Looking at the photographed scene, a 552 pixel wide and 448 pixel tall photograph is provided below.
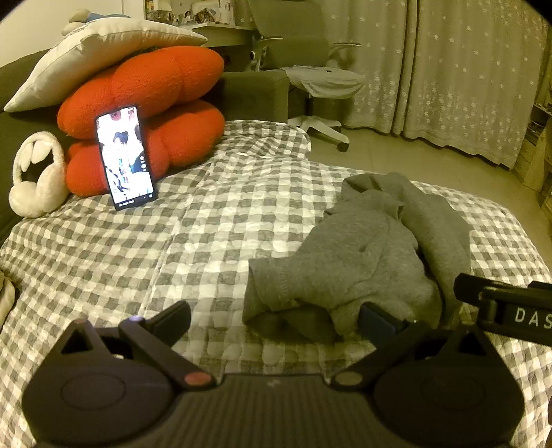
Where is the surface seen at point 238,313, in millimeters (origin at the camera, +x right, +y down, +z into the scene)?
(-29, 62, 217)

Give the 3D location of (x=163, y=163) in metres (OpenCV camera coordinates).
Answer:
(-0.170, -0.122, 0.367)

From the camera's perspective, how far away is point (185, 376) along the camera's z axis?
0.061 meters

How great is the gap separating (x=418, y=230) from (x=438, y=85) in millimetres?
1752

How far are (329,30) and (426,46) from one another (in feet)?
2.101

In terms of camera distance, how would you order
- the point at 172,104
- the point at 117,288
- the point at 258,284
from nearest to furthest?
the point at 258,284
the point at 117,288
the point at 172,104

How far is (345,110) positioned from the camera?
5.075 ft

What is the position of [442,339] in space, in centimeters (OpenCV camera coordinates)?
(6.3, 3.7, 7.6)

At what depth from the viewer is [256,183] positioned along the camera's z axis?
0.358 m

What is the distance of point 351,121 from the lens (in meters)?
1.574

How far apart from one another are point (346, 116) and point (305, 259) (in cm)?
170.0

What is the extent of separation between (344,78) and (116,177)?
3.922ft

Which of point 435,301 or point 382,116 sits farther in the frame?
point 382,116

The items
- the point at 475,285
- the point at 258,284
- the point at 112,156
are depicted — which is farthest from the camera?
the point at 112,156

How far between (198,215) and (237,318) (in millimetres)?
150

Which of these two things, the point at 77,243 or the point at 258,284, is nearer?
the point at 258,284

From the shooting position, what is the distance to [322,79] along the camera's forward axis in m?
1.032

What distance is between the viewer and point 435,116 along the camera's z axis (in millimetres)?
1384

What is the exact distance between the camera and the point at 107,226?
1.014 feet

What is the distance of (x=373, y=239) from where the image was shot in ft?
0.636

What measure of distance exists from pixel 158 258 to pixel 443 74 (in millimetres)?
1913

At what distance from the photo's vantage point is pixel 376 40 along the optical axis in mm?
1112
